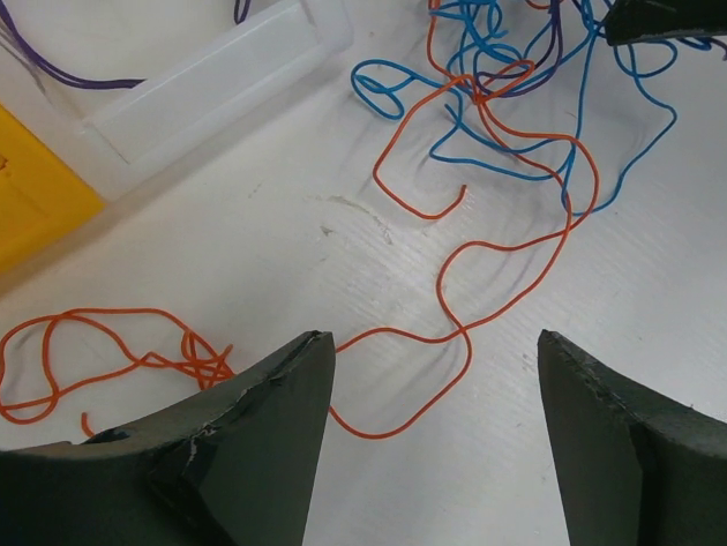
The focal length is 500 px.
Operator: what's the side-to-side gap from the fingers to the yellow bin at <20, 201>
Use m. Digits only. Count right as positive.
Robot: -0.143
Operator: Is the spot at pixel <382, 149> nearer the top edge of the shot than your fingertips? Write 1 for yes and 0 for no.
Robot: 1
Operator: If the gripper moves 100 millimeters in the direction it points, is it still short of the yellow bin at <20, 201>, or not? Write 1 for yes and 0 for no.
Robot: 0
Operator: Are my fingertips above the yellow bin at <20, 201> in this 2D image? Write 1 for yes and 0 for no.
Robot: 0
